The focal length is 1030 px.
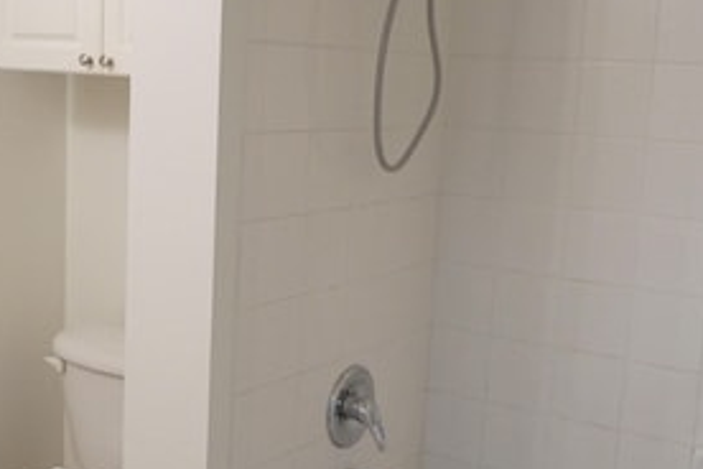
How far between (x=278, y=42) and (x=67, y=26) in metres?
0.87

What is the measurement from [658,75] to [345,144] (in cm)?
64

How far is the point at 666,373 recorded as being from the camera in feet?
7.02

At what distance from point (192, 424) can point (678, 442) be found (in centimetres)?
102

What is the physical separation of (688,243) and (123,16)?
1310 mm

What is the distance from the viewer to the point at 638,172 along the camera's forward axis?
6.98 ft

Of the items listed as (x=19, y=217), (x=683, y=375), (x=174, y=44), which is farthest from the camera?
(x=19, y=217)

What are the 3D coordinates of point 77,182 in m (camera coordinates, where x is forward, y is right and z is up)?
(2.84, -0.77, 0.15)

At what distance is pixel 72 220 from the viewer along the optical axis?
2.86 m

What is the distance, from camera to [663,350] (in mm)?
2137

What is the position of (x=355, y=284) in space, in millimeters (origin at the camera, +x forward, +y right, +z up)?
(2051, 5, -98)

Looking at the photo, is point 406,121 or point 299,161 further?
point 406,121

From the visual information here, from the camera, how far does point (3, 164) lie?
2.68 meters

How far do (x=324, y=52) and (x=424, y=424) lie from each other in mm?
976

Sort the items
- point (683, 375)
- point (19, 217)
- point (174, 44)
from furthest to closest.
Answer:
point (19, 217)
point (683, 375)
point (174, 44)

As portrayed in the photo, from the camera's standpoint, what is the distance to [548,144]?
222 cm

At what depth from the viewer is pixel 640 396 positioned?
217cm

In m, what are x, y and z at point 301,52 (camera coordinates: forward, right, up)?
(1.80, -0.09, 0.32)

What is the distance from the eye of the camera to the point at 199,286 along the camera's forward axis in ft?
5.48

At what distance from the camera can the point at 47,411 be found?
9.50 feet

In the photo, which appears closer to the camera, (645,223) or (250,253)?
(250,253)

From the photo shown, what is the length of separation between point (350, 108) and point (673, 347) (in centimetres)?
81

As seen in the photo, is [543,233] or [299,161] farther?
[543,233]
